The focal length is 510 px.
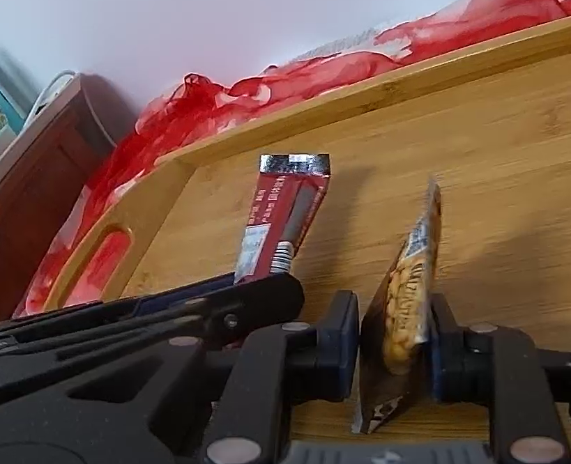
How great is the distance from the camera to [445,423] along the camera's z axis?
13.5 centimetres

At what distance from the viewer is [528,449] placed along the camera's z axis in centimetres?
5.6

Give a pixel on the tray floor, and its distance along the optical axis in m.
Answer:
(533, 150), 0.202 m

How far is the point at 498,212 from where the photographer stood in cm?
19.2

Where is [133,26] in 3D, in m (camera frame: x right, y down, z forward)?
(-0.209, -0.260, 0.626)

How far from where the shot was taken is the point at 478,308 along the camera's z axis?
0.169 m

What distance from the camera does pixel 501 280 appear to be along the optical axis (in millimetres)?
171

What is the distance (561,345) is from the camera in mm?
140

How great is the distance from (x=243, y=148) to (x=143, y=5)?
0.347 meters

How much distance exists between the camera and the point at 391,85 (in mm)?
290

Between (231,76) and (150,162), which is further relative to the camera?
(231,76)

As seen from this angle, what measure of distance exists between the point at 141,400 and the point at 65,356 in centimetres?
6.4

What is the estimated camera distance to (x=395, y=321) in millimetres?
112

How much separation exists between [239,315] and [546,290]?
102 millimetres

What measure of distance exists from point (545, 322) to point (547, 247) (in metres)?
0.031

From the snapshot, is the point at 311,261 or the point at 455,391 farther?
the point at 311,261

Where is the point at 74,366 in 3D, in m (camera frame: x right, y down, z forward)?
(-0.051, 0.032, 0.114)

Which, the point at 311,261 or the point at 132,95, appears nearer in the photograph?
the point at 311,261

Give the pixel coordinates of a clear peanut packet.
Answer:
(411,283)
